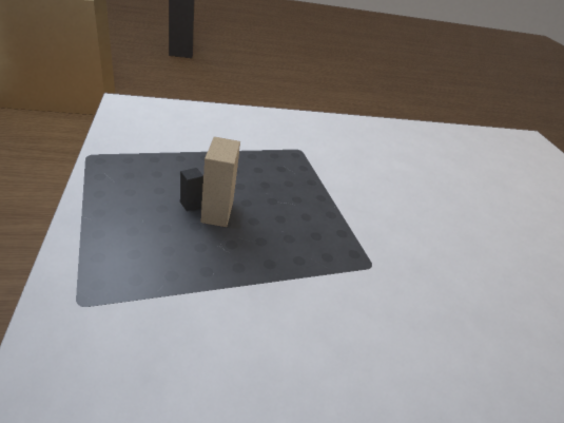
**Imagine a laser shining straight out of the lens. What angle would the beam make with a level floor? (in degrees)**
39

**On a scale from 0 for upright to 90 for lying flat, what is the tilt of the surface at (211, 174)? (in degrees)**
0

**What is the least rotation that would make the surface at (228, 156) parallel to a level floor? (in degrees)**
1

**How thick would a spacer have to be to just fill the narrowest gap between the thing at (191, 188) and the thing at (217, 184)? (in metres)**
0.006

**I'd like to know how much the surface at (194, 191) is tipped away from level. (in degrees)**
90

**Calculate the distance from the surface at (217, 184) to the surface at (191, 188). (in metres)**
0.063

